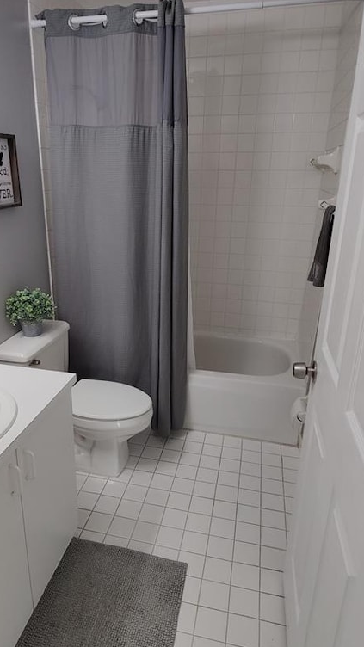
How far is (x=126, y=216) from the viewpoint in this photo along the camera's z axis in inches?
81.1

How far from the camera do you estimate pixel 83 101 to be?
1978 mm

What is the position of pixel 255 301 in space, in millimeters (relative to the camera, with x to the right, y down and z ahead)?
(492, -153, 2980)

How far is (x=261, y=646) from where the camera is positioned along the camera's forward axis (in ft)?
4.61

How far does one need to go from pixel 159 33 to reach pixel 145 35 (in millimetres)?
86

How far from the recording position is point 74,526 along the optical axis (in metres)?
1.71

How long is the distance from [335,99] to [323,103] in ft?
0.49

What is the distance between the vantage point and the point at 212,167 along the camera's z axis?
9.09 feet

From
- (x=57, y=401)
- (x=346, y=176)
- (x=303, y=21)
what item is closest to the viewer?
(x=346, y=176)

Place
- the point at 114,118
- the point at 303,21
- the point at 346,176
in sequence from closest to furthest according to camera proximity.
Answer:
the point at 346,176, the point at 114,118, the point at 303,21

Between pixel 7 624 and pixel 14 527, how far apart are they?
29cm

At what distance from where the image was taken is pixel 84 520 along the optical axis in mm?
1832

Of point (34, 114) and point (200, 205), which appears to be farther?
point (200, 205)

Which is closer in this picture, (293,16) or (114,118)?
(114,118)

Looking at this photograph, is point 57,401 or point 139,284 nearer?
point 57,401

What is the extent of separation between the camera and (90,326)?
2282mm

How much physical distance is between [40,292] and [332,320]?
136 cm

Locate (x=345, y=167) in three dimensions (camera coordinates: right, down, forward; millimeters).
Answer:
(421, -408, 1148)

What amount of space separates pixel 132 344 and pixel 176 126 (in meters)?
1.08

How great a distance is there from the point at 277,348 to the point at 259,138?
1329 millimetres

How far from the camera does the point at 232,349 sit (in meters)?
3.02

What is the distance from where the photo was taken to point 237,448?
2336 millimetres

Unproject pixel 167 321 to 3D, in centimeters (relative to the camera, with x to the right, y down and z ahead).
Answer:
(-8, -1, 215)
